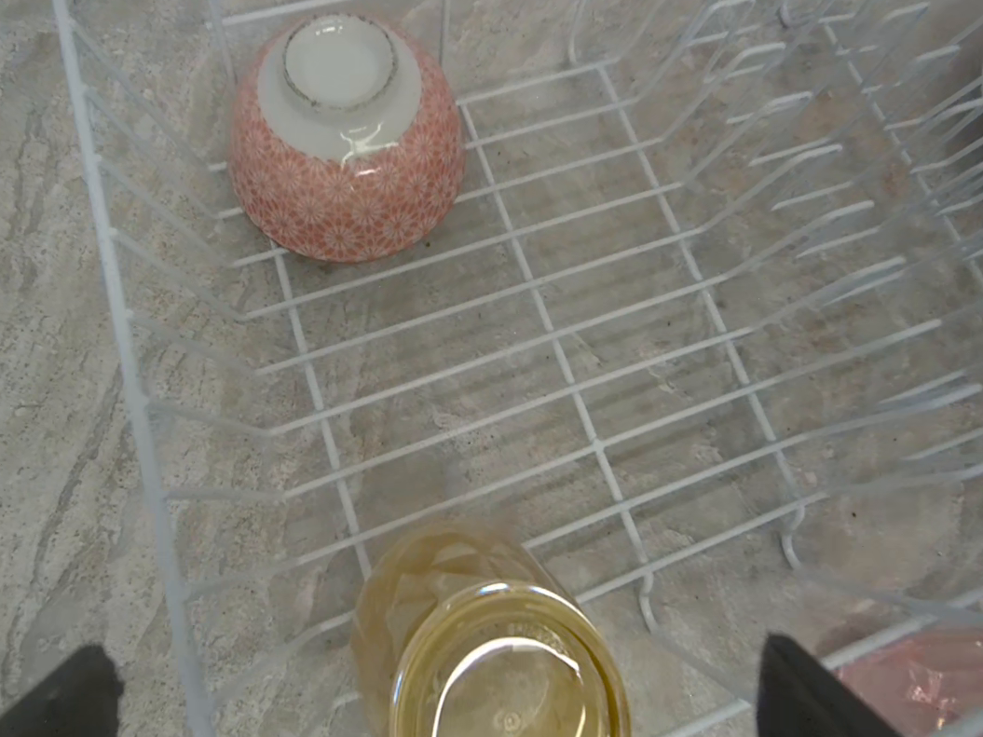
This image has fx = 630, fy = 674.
**Compute the distance along the gripper's forward axis from the finger tips to the upturned yellow tumbler located at (507, 722).
A. 9 mm B. 39 mm C. 19 mm**
B

**Sideways adjustment for the upturned yellow tumbler located at (507, 722)?
A. left by 23 mm B. right by 23 mm**
B

**up or down in the picture so the gripper points at the upturned yellow tumbler located at (507, 722)
A. down B. up**
A

